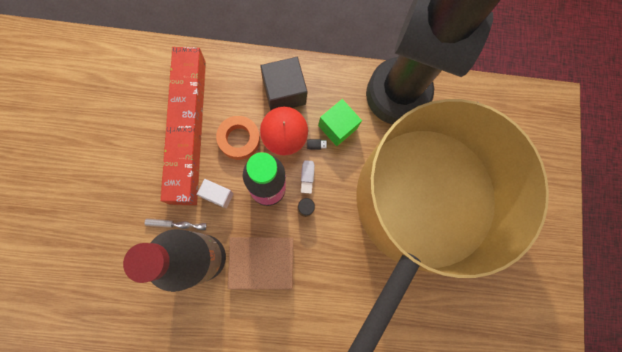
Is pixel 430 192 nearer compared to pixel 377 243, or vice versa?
pixel 377 243

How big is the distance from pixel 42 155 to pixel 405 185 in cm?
48.6

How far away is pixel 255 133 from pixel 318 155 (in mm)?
91

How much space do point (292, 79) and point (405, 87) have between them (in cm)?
14.3

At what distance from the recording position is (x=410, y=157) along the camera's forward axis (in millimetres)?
582

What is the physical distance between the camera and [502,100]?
60.9cm

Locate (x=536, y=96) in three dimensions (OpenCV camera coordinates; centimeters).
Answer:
(32.8, -11.6, 61.4)

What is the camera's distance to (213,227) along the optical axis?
1.819 feet

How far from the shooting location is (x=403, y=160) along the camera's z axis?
0.58 meters

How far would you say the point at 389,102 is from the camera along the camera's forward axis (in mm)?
562

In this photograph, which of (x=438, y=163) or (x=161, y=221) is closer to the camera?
(x=161, y=221)

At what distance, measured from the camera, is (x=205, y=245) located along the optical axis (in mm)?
429

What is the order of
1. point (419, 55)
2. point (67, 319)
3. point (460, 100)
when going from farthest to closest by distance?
1. point (67, 319)
2. point (460, 100)
3. point (419, 55)

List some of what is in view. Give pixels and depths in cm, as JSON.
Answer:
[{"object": "cube", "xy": [339, 122], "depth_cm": 54.8}, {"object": "pot", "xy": [448, 199], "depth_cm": 57.5}]

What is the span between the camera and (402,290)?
0.44 meters

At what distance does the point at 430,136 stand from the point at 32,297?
1.833 ft

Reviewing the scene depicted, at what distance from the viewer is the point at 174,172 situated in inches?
20.46

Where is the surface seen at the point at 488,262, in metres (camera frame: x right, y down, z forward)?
(0.208, 0.101, 0.493)
